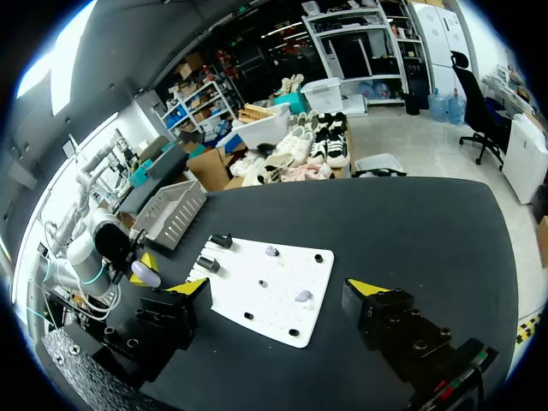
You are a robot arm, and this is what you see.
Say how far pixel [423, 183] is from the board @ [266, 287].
around 36.9 cm

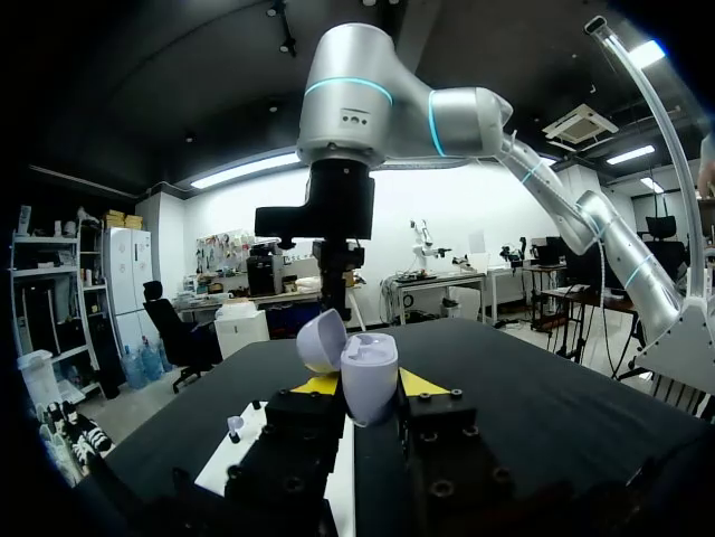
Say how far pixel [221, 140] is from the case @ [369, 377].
around 374.6 cm

